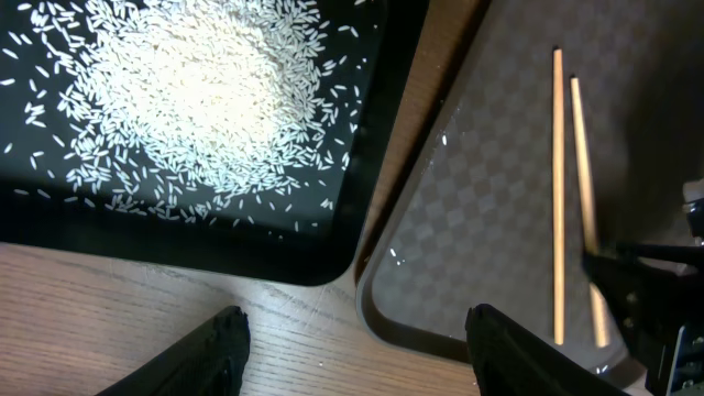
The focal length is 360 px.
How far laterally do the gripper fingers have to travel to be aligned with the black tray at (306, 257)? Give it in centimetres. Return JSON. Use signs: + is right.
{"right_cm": -3.1}
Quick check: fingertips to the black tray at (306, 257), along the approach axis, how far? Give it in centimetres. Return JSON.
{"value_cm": 12.3}
